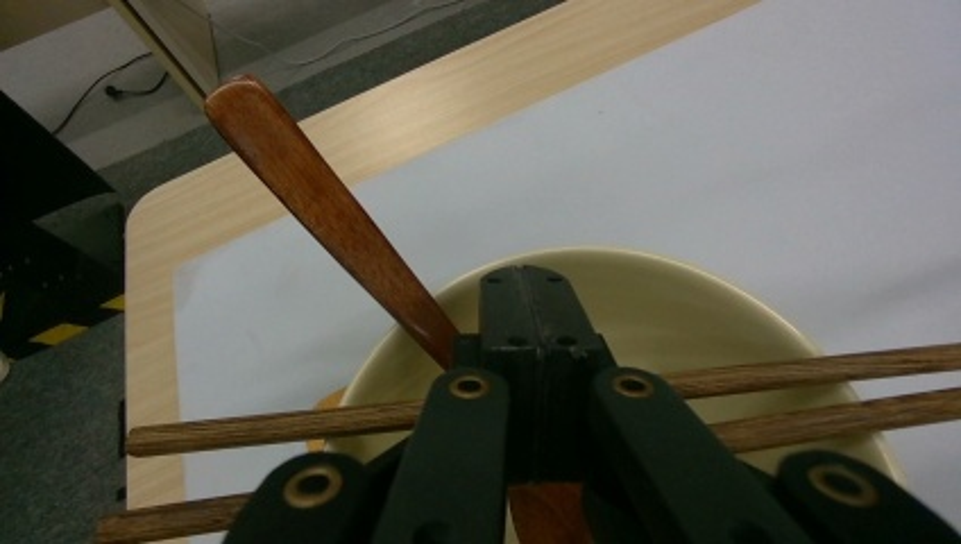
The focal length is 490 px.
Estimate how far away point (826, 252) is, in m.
0.188
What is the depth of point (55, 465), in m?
0.947
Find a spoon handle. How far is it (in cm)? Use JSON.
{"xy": [329, 214], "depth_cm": 12.5}
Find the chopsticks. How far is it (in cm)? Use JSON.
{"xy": [794, 372], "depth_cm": 8.4}
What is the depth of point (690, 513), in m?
0.049
